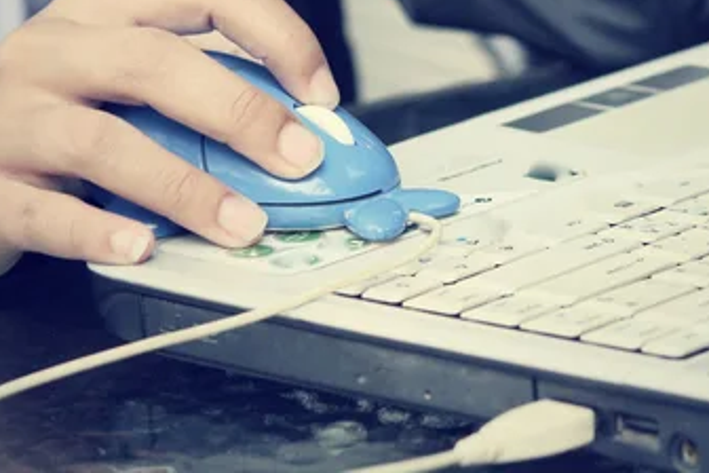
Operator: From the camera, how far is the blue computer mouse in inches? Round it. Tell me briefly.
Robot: Approximately 33 inches.
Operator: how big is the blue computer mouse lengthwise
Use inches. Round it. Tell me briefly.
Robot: Best guess, 4 inches.
